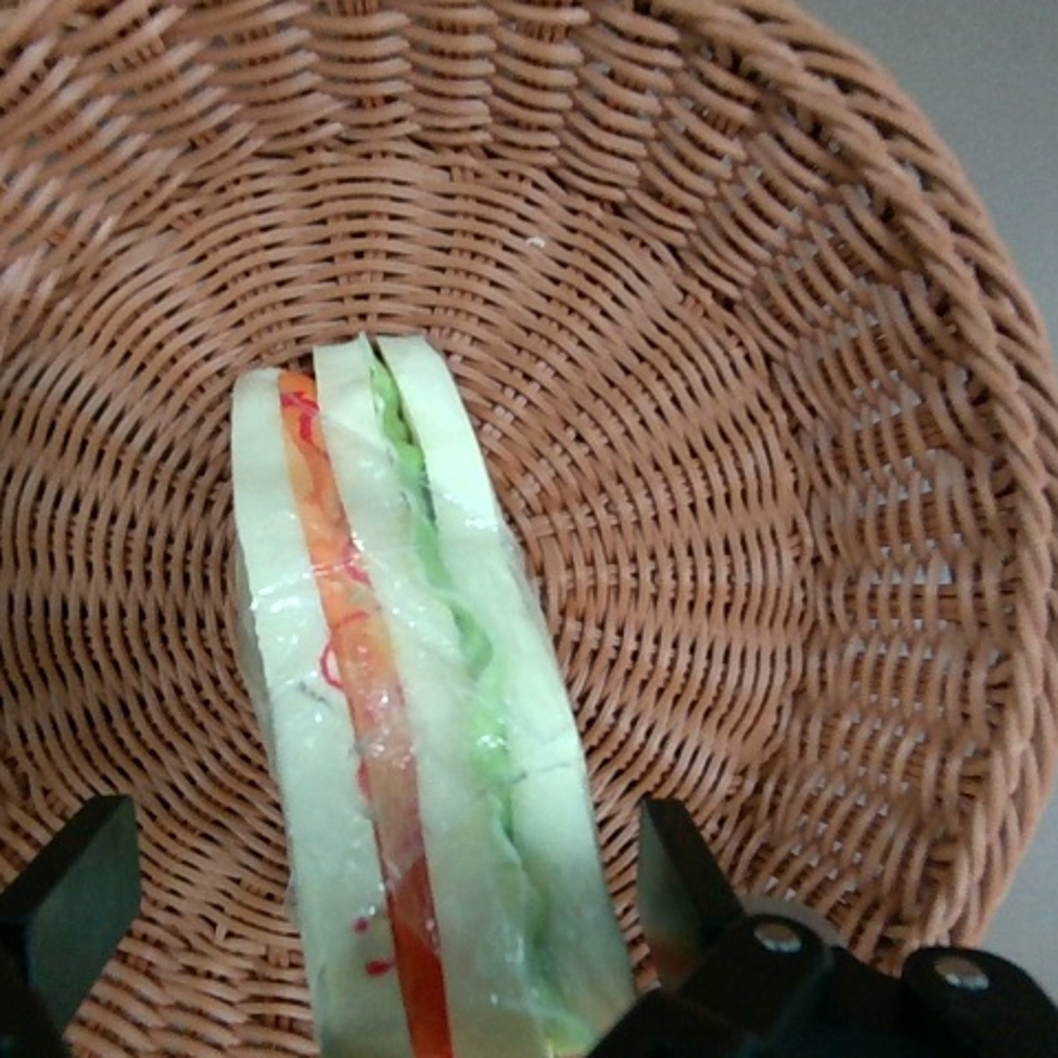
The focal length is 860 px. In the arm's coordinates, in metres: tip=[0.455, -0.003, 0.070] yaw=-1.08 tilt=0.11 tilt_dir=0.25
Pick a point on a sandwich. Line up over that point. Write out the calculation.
Sandwich: pixel (411, 750)
Where the gripper would land: (394, 814)
Offset right in the image ≈ 0.004 m
Offset up in the image ≈ 0.023 m
Image right, in the arm's axes = (cos(yaw), sin(yaw)) = (cos(-1.08), sin(-1.08)) = (0.471, -0.882)
Image up, in the arm's axes = (-sin(yaw), cos(yaw)) = (0.882, 0.471)
Move = offset right × image right + offset up × image up = 0.004 × (0.471, -0.882) + 0.023 × (0.882, 0.471) = (0.022, 0.007) m
Target = tip + move = (0.455, -0.003) + (0.022, 0.007) = (0.477, 0.004) m
Distance to move = √(0.022² + 0.007²) = 0.023 m
Already lined up (within 0.02 m)? 0.023 ≥ 0.02, so no
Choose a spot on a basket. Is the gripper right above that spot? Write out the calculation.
Basket: pixel (805, 444)
Where the gripper would land: (394, 814)
Offset right in the image ≈ 0.102 m
Offset up in the image ≈ 0.072 m
Image right, in the arm's axes = (cos(yaw), sin(yaw)) = (cos(-1.08), sin(-1.08)) = (0.471, -0.882)
Image up, in the arm's axes = (-sin(yaw), cos(yaw)) = (0.882, 0.471)
Move = offset right × image right + offset up × image up = 0.102 × (0.471, -0.882) + 0.072 × (0.882, 0.471) = (0.112, -0.056) m
Target = tip + move = (0.455, -0.003) + (0.112, -0.056) = (0.567, -0.059) m
Distance to move = √(0.112² + (-0.056)²) = 0.125 m
Lined up (within 0.02 m)? 0.125 ≥ 0.02, so no
